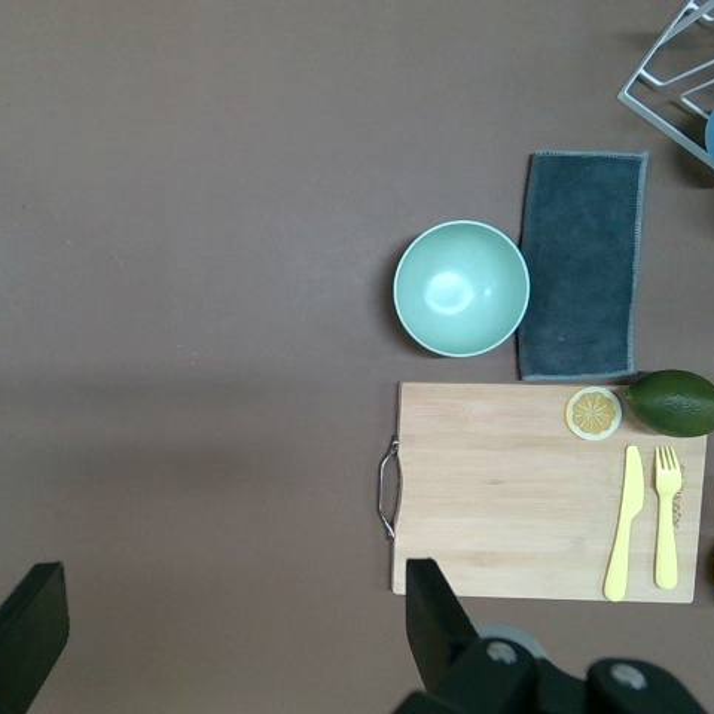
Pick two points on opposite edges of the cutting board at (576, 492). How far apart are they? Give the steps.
True span ≈ 32.6 cm
Opposite edges: (400, 485), (701, 497)
Apparent span = √((701 − 400)² + (497 − 485)²) = 301 px
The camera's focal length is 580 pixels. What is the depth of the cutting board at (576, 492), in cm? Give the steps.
Depth = focal length × true span ÷ apparent span = 580 × 32.6 ÷ 301 = 62.8 cm
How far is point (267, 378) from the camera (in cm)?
62.9
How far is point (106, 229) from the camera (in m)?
0.619
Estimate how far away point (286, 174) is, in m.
0.608
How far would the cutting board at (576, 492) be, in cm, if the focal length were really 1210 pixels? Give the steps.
Depth = focal length × true span ÷ apparent span = 1210 × 32.6 ÷ 301 = 131.0 cm
